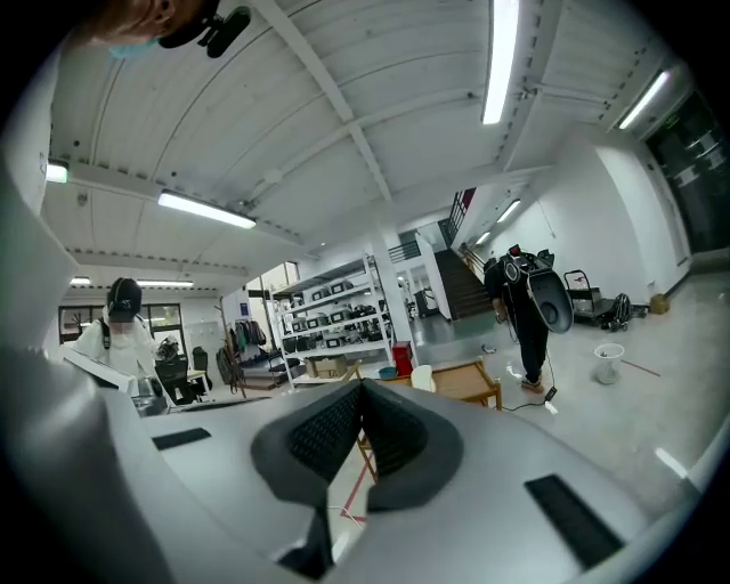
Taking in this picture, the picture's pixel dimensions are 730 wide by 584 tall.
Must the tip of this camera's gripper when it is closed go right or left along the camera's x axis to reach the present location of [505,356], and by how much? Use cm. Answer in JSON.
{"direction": "right", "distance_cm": 191.3}

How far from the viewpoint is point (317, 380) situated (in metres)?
2.613

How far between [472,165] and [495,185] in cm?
82.7

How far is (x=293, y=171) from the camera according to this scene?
1.684 metres

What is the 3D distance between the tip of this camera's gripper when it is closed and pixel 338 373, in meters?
2.641

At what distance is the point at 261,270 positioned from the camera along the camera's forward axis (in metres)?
3.760

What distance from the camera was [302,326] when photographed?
286.9 centimetres

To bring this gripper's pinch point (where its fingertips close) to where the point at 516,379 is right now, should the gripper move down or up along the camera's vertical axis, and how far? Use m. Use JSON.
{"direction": "down", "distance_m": 0.800}

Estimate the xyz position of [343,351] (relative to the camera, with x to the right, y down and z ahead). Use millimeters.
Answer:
(-286, 802, 2436)

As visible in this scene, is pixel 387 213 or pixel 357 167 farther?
pixel 387 213

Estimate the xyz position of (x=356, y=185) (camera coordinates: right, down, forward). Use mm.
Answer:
(-103, -1607, 2241)

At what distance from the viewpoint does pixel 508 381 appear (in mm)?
1369

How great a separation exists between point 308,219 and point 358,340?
7.252 ft

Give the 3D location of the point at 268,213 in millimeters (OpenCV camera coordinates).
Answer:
(-1436, -1254, 2280)

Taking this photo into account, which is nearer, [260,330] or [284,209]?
[284,209]

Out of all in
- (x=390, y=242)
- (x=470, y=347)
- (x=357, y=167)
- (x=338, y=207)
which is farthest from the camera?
(x=390, y=242)

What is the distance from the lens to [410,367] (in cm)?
210.0

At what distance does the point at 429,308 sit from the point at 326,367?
482.3 centimetres

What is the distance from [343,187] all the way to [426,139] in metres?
1.255

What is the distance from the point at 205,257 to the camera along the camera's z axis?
8.742 ft

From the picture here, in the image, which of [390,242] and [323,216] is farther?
[390,242]

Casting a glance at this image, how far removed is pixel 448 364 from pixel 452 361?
112 mm

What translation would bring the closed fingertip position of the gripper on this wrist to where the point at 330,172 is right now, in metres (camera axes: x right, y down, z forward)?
(-0.412, -1.611, 1.776)

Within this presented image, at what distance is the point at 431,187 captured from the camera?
2.389 meters

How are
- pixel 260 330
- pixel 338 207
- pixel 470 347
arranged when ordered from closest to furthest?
pixel 470 347, pixel 338 207, pixel 260 330

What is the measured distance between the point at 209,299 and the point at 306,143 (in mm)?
5198

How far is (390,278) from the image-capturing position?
8.705 ft
